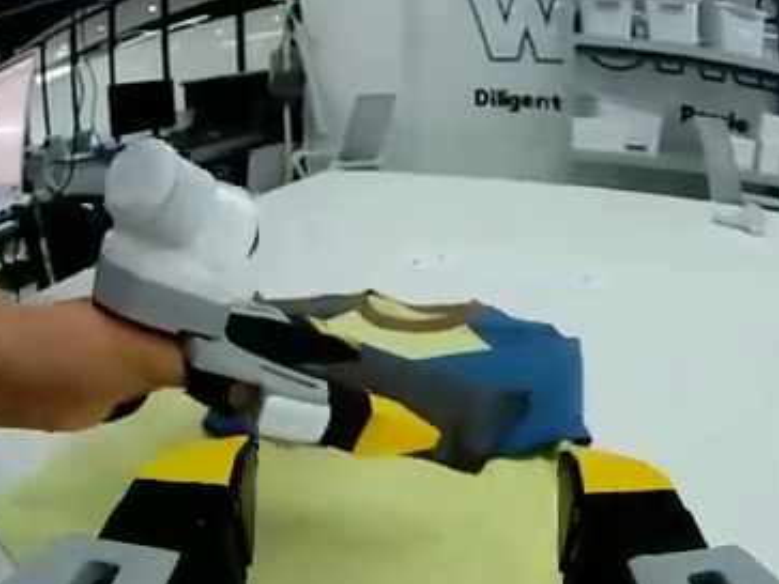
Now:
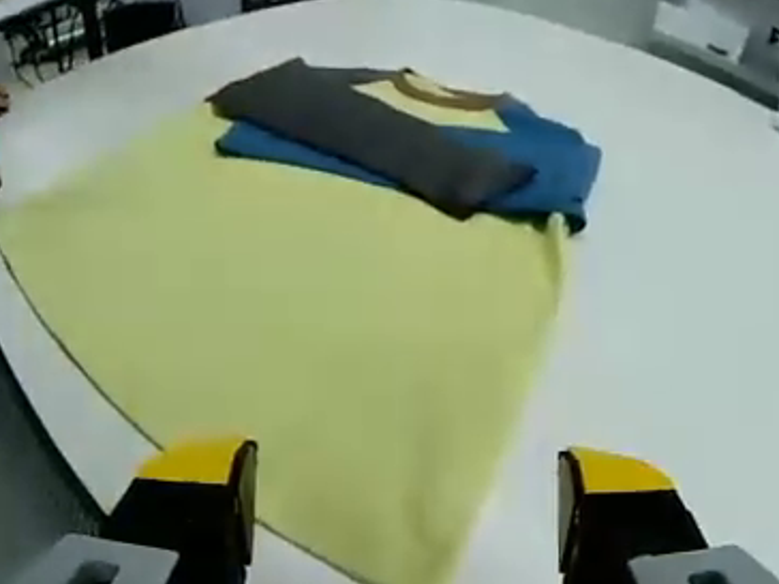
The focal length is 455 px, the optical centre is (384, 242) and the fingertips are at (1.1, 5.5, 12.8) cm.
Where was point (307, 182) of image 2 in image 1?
[307, 464]
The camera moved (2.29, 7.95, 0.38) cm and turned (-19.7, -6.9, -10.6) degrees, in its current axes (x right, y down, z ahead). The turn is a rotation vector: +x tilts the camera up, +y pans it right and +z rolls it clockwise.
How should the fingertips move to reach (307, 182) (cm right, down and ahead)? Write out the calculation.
Match in image 1: (307, 464)
Lens distortion: too large to triangulate
Depth by eye ≈ 31.0 cm
Right of the camera ≈ -5.4 cm
Down from the camera ≈ -4.2 cm
Offset = (right, down, depth) - fingertips = (-5.4, -4.2, 31.0) - (1.1, 5.5, 12.8) = (-6.5, -9.7, 18.2) cm
Between the fingers? no
